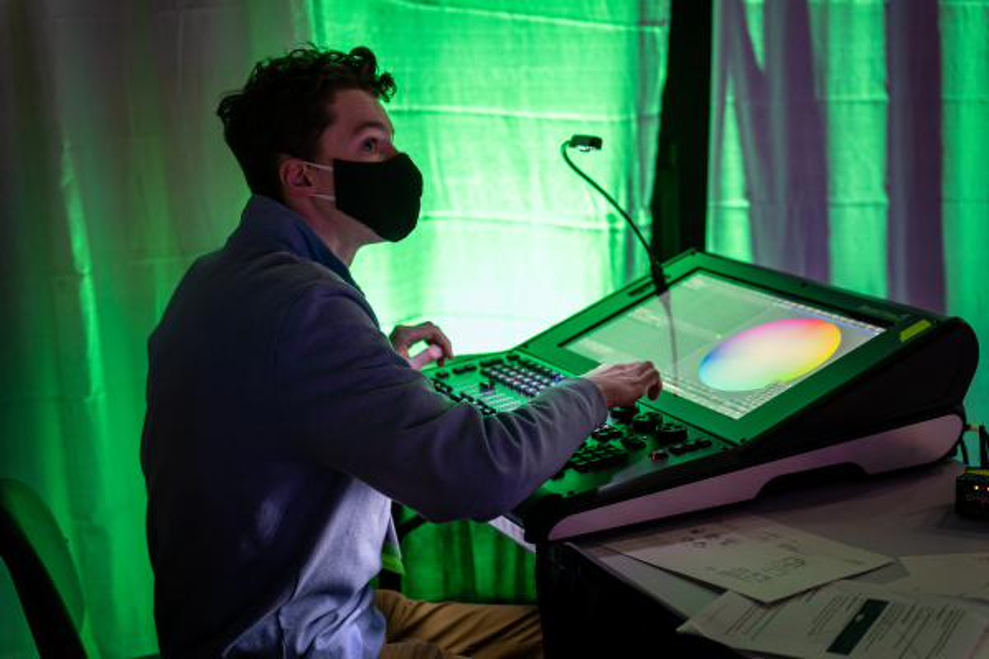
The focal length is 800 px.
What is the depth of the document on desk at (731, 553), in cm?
93.4
